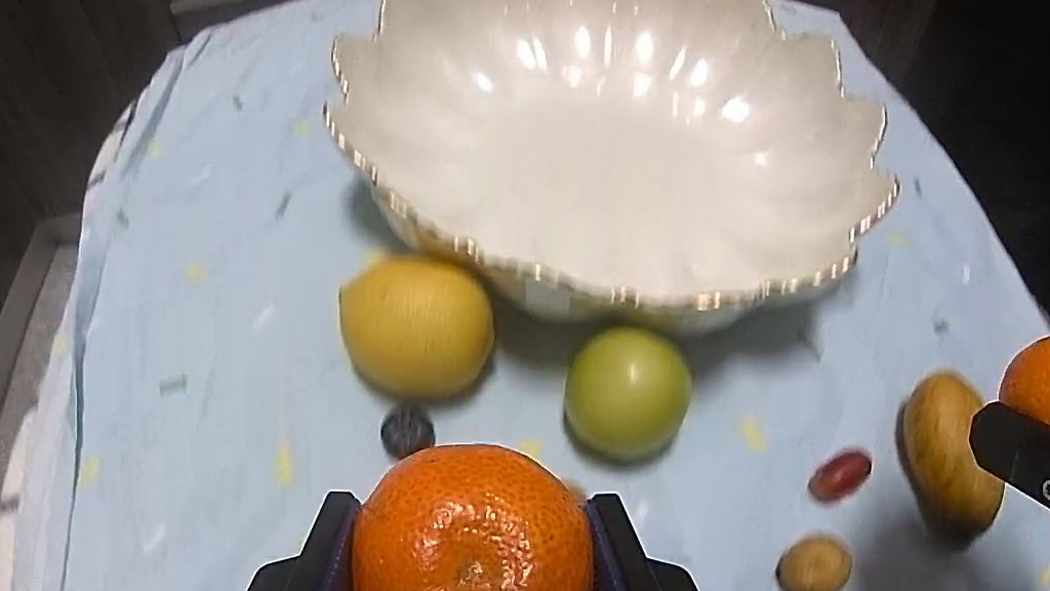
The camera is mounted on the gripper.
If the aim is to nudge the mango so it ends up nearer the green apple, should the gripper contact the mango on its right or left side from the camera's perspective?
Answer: Right
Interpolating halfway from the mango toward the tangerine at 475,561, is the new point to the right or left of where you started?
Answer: Left
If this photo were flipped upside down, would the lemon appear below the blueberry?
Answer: Yes
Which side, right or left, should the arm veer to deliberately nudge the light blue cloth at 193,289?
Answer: Left
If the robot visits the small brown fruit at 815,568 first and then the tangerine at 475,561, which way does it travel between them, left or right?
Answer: Left
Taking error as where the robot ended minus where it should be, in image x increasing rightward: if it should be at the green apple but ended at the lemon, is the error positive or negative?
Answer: Negative
